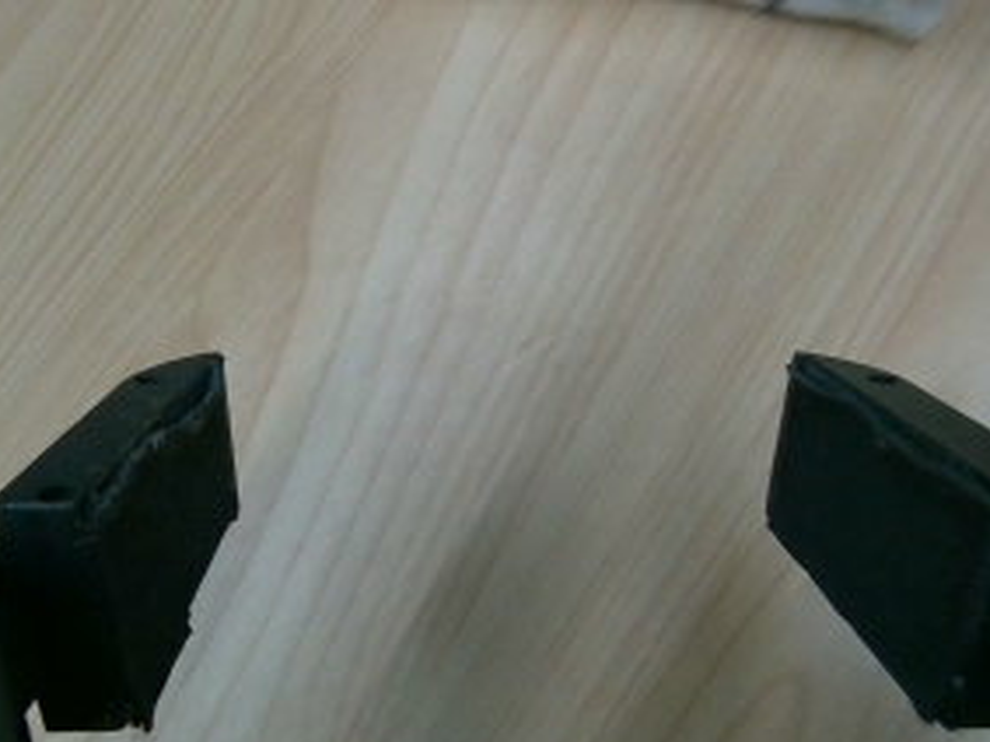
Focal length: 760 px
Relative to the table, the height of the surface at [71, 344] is 0.0 inches.
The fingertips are 0.9 inches off the table.
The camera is 5.1 inches above the table.
